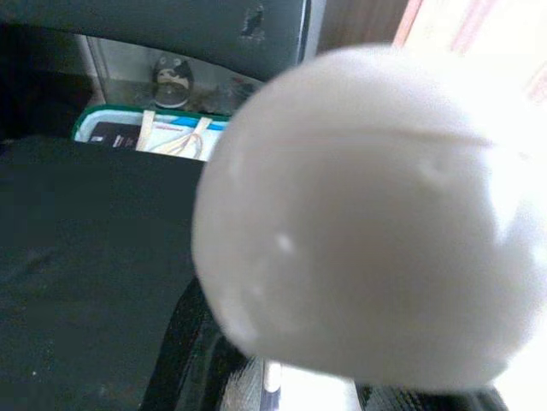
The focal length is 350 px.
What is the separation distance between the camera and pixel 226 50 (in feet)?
1.133

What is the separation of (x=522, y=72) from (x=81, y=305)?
65.1 centimetres

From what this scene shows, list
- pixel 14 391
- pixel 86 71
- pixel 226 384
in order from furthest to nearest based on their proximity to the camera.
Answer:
pixel 86 71 → pixel 14 391 → pixel 226 384

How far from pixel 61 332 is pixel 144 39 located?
0.989 ft

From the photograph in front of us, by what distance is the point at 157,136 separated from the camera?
30.89 inches

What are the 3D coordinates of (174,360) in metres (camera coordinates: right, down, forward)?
(-0.019, 0.028, 0.061)

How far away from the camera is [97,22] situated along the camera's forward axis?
34.7 centimetres

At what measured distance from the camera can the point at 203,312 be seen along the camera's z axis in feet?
0.217

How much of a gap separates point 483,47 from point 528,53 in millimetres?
69

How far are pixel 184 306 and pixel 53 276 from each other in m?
0.376

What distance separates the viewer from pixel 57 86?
0.801 meters

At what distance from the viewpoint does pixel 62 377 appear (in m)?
0.309

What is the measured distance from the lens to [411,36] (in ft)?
1.518

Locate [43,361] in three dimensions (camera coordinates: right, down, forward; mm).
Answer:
(-217, 145, 315)

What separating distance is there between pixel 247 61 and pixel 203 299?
0.322m

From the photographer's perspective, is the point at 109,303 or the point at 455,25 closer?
the point at 109,303

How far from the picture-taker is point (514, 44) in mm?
473

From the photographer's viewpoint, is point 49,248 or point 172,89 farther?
point 172,89

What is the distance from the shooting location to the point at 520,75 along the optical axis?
1.678ft

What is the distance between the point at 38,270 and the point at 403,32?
0.524m

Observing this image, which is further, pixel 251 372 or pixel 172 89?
pixel 172 89

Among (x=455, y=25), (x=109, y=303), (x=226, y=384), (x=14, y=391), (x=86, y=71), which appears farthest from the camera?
(x=86, y=71)

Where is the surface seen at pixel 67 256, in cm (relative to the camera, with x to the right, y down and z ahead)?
(-23.7, 5.9, 38.2)
